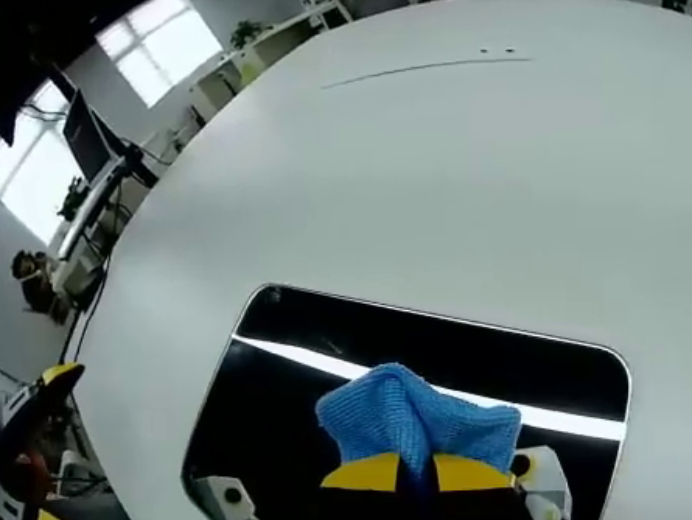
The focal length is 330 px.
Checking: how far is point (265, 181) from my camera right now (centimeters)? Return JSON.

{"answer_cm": 34.1}

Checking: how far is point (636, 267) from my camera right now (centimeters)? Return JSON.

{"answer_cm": 11.9}

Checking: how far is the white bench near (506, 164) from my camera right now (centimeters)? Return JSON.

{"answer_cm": 20.1}

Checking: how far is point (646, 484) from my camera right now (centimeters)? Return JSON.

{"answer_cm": 6.4}

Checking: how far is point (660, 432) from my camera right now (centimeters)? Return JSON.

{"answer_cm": 7.3}

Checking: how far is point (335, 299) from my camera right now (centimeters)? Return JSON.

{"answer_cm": 18.9}

